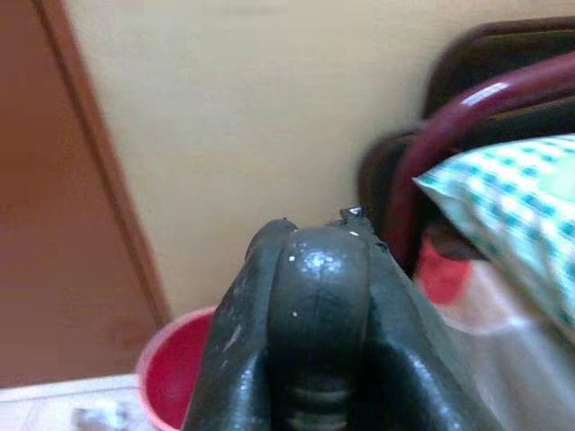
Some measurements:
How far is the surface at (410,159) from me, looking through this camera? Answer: The surface at (410,159) sits about 541 mm away.
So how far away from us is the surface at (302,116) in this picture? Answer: Estimated at 617 mm.
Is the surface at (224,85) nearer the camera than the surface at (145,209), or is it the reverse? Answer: Should be the surface at (224,85).
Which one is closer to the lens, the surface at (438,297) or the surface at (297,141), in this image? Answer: That would be the surface at (438,297).
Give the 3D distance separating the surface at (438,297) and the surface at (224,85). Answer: That's roughly 453 mm.
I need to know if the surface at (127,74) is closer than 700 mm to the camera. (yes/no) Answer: Yes.
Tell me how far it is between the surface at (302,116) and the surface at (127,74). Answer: Roughly 283 mm.
